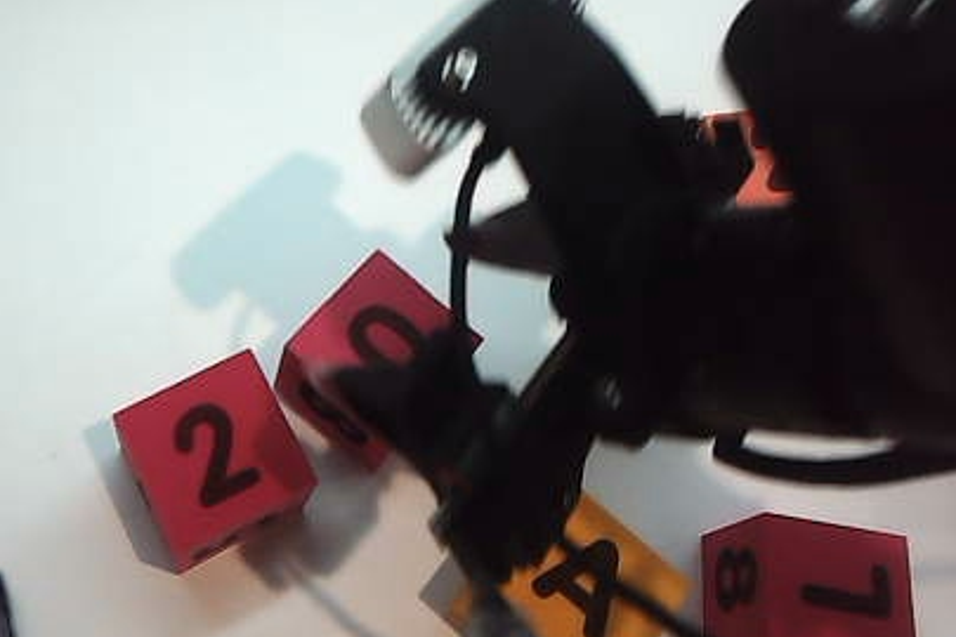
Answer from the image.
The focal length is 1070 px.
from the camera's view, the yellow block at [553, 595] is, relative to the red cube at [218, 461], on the right.
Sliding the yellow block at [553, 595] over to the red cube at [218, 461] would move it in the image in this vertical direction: up.
